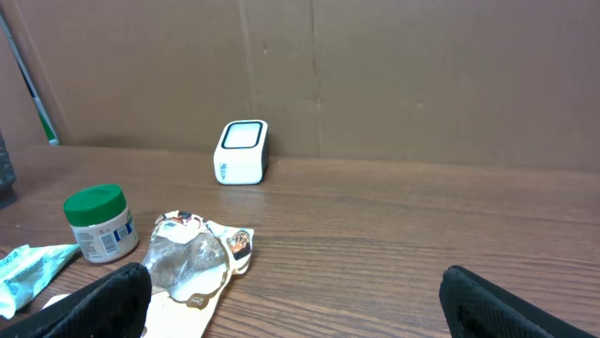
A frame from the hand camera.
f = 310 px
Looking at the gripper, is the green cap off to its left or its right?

left

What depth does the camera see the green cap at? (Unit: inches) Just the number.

14.6

